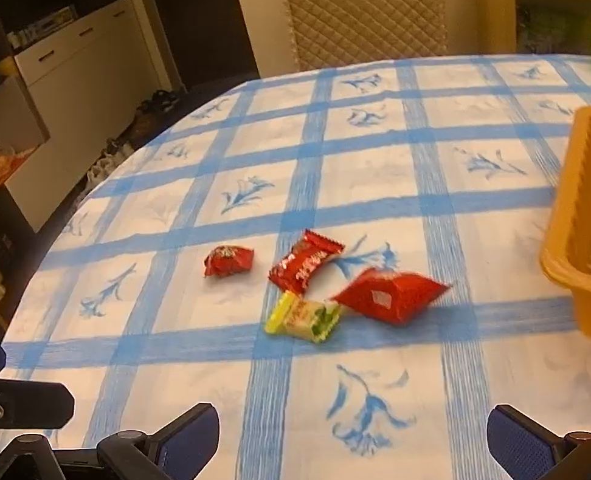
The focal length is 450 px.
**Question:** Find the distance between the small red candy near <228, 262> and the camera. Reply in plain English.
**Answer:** About 33.5 centimetres.

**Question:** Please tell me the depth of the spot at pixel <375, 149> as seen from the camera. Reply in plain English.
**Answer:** I'd say 43.6 centimetres.

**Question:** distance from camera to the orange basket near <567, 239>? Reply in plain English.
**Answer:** Close to 20.1 centimetres.

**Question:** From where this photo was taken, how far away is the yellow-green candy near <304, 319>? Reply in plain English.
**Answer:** I'd say 27.5 centimetres.

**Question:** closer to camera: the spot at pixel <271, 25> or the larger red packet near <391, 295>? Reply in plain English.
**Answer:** The larger red packet near <391, 295> is the nearer one.

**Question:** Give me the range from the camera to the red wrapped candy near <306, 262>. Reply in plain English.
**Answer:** The red wrapped candy near <306, 262> sits about 31.1 centimetres away.

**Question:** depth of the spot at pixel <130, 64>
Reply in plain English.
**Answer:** Roughly 274.0 centimetres from the viewpoint.

